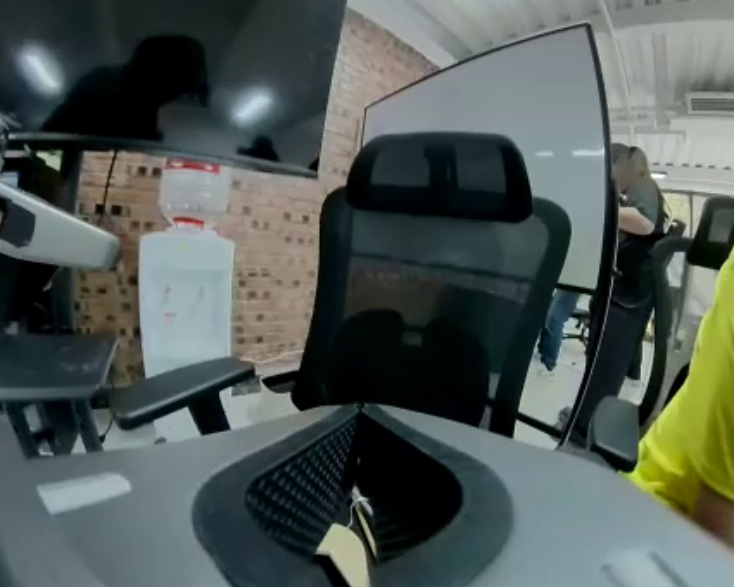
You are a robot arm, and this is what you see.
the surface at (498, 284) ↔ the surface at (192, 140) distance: 57.1 cm
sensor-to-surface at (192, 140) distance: 34.6 cm
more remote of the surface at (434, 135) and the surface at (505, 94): the surface at (505, 94)
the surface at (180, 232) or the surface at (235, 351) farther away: the surface at (235, 351)
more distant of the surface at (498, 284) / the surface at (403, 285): the surface at (403, 285)
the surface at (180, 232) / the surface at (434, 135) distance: 73.8 cm
